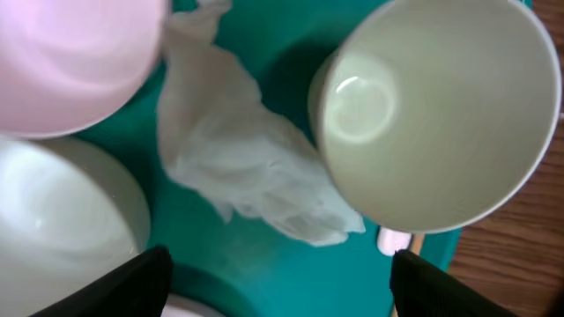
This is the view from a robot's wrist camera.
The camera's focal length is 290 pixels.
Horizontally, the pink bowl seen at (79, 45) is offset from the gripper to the left.
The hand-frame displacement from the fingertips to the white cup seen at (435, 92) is 7.2 cm to the right, 4.1 cm up and 6.3 cm forward.
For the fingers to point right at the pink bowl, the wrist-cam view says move up.
